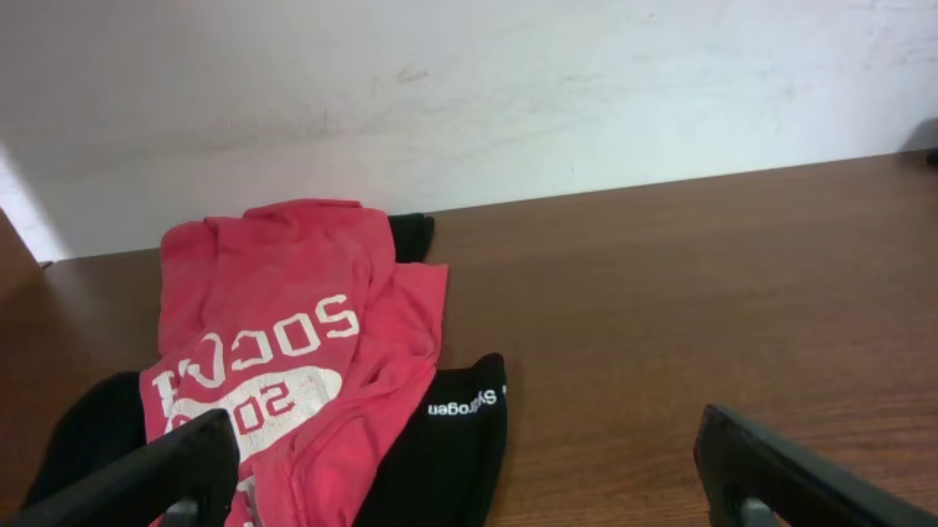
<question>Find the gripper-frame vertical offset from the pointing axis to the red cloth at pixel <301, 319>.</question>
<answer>down: 13.8 cm</answer>
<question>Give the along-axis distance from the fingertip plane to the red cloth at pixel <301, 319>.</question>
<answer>around 25.6 cm</answer>
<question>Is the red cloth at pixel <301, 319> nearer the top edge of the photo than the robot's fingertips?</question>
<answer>yes</answer>
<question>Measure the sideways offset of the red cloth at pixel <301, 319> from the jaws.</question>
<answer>left: 13.7 cm</answer>
